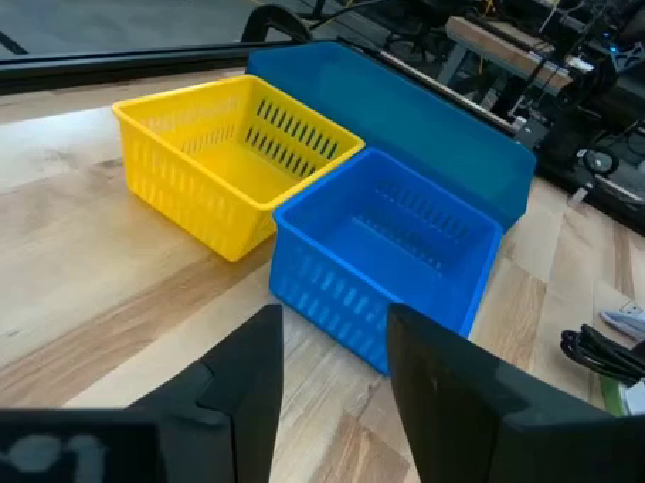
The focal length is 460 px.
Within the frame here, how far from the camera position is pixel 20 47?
2.113m

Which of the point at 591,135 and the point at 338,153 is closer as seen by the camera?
the point at 338,153

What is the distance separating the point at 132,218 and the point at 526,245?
1.231 ft

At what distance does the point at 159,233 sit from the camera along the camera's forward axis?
0.898 feet

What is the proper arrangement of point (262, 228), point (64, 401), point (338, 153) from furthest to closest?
point (338, 153) > point (262, 228) > point (64, 401)

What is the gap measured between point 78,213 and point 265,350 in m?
0.225

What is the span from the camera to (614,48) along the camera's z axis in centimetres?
57.9

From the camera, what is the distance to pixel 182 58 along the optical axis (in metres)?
0.455

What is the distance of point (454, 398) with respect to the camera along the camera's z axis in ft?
0.236

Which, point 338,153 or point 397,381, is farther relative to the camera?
point 338,153

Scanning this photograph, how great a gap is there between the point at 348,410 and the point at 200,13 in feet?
12.956

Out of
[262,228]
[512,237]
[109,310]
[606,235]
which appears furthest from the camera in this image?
[606,235]

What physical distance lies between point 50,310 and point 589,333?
0.331 meters

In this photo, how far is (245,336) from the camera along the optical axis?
8.6 cm

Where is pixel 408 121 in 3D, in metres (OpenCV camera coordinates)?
(0.094, -0.133, 0.513)

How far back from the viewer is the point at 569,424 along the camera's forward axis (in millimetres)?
48

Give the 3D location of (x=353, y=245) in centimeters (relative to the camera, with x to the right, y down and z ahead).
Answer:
(2.2, 0.3, 34.1)

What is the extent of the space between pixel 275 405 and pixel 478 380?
0.040m

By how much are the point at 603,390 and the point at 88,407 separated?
1.060 ft

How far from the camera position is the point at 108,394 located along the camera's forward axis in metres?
0.187

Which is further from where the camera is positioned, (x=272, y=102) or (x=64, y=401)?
(x=272, y=102)

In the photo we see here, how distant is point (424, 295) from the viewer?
0.329 metres

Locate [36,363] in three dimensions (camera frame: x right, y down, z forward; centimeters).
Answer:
(-12.0, 5.1, 18.5)
